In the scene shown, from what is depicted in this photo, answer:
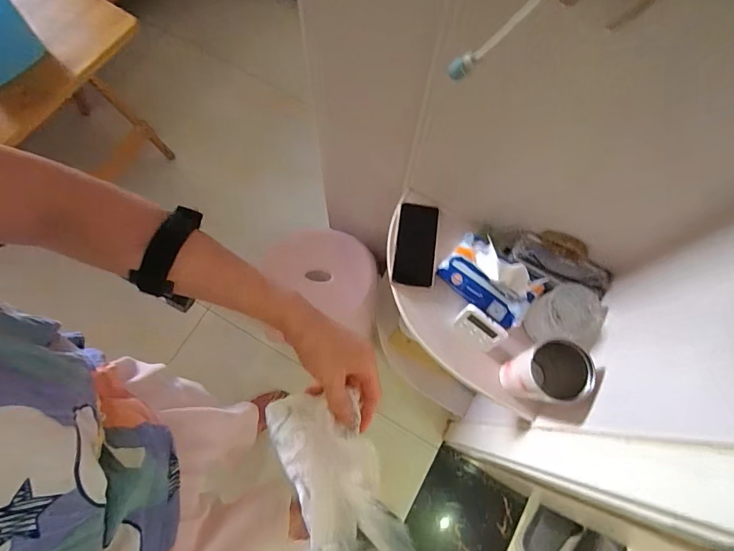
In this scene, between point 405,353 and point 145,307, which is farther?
point 145,307

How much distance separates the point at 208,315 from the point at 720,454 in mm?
1234

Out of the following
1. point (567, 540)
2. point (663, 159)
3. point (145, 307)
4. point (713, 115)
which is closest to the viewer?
point (713, 115)

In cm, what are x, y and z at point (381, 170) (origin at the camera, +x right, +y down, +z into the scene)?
(5.1, -37.0, 147.1)

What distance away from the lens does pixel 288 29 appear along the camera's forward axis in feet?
4.737

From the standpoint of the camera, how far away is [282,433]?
15.38 inches

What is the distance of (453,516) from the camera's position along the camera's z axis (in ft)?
3.801

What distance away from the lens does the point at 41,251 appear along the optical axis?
1.148 metres

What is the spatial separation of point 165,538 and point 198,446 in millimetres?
114

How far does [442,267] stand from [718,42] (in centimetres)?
44.0

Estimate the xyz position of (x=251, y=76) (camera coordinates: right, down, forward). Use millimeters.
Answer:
(-444, -769, 1616)

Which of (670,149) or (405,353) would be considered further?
(405,353)

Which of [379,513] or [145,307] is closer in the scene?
[379,513]

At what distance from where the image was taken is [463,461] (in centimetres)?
118.6

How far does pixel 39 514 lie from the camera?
235mm

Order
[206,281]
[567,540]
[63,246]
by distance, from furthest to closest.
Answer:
[567,540] > [206,281] > [63,246]

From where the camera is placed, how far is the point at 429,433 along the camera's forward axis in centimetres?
121.0

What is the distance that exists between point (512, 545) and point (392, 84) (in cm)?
128.2

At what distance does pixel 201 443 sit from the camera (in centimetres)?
44.5

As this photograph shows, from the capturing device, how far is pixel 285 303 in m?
0.378

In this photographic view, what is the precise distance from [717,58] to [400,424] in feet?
3.379

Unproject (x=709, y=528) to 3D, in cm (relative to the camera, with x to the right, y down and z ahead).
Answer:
(25.4, 18.7, 31.0)

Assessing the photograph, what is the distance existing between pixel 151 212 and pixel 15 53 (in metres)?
0.859
